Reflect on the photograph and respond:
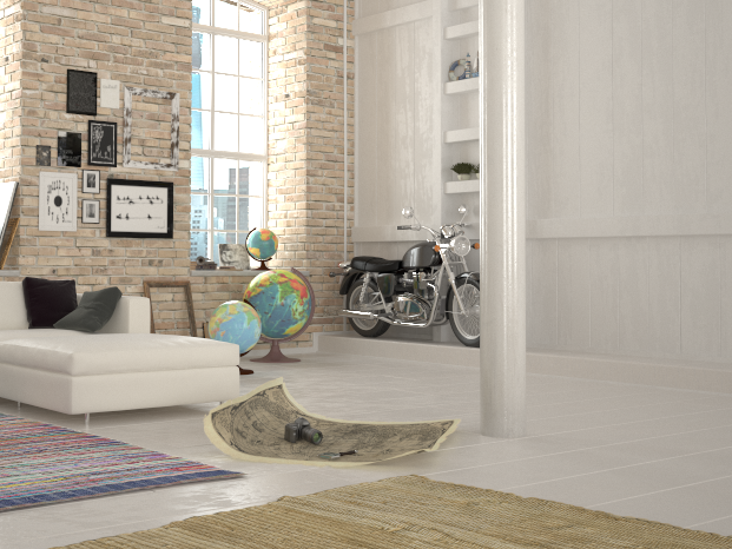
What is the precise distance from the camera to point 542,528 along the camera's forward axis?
3.70 metres

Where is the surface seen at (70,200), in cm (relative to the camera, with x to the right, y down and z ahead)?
(-260, -64, 902)

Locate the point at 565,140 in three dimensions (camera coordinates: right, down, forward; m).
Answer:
(1.73, -1.18, 9.42)

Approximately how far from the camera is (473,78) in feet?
32.8

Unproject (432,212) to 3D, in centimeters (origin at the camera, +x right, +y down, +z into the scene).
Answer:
(65, -62, 1057)

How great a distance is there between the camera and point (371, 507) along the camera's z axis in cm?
394

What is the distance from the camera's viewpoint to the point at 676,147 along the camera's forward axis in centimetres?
866

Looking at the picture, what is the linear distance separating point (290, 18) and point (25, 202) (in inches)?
149

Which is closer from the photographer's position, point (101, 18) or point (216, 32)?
point (101, 18)

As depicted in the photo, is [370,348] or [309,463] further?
[370,348]

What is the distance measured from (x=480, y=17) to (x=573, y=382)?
3.68m

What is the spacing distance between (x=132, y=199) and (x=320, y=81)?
2.64 meters

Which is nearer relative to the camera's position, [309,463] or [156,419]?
[309,463]

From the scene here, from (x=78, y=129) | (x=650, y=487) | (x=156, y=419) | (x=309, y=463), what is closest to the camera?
(x=650, y=487)

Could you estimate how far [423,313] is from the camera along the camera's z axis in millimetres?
9995

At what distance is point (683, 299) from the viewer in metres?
8.63

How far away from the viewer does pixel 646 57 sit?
348 inches

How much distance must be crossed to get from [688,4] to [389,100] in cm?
336

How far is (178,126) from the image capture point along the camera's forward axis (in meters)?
9.77

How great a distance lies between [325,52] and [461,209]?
7.76 ft

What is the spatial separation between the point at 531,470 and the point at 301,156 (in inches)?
262

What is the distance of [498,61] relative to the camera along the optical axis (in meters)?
5.65

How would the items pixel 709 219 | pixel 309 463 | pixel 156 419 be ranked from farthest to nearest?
pixel 709 219 > pixel 156 419 > pixel 309 463
